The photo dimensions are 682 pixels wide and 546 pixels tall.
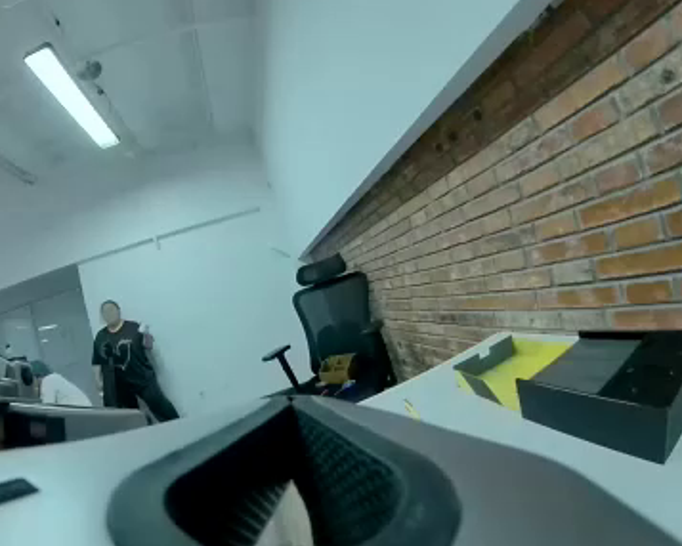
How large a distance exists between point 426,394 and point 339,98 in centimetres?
111.4

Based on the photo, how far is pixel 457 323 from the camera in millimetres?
1111

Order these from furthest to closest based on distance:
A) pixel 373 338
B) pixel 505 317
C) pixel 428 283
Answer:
pixel 373 338 > pixel 428 283 > pixel 505 317

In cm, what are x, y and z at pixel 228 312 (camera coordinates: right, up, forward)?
(-115.7, -42.0, 284.0)

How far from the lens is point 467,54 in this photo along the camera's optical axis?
1.670 feet

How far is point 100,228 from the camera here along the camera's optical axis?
2.498 metres

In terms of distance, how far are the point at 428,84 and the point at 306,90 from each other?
0.932m

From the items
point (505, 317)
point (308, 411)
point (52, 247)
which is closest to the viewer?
point (308, 411)

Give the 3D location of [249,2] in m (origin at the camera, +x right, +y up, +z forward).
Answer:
(-0.579, 1.880, 1.457)

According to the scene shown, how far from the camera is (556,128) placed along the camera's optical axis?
0.532 meters

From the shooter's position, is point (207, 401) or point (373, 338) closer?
point (373, 338)

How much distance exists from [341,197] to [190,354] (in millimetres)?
2354

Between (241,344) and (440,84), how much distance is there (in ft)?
9.309

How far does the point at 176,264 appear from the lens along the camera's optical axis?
273.1cm

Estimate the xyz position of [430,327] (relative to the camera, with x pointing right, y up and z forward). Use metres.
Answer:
(0.407, -0.247, 1.300)

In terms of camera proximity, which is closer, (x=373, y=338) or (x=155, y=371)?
(x=373, y=338)

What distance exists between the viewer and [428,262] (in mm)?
1176

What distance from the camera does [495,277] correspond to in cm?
86.1

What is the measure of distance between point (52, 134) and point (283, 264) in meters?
2.823

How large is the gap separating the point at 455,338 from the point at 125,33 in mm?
2725

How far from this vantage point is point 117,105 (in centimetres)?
189.7

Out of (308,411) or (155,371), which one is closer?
(308,411)

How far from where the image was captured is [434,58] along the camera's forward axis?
0.588 metres
